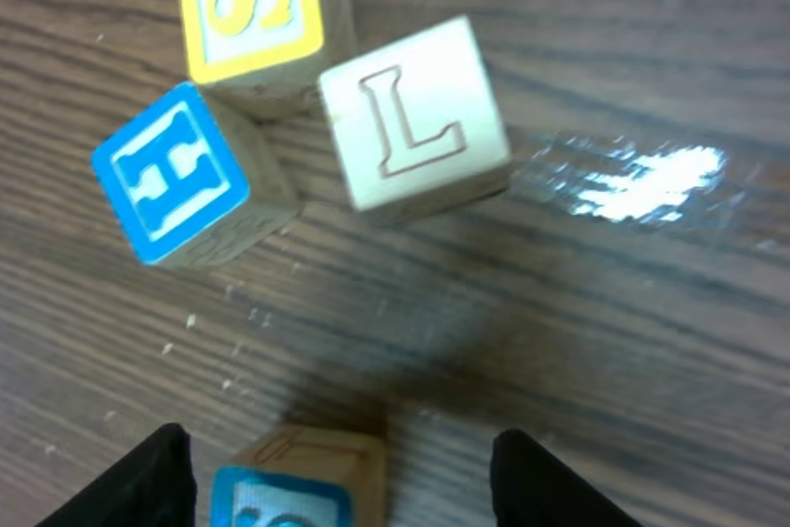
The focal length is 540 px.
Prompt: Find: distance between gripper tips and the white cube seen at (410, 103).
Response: Distance is 2.6 inches.

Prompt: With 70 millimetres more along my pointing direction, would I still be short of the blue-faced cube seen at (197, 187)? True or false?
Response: False

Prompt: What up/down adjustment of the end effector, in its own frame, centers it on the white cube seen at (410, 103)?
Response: The up/down move of the end effector in its own frame that lines it up with the white cube seen at (410, 103) is 2.2 inches up.

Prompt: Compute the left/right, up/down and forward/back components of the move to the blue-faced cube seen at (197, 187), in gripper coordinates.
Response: Shift 1.3 inches left, 1.5 inches up and 1.5 inches forward.

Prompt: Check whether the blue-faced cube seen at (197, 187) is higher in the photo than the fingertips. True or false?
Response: True.

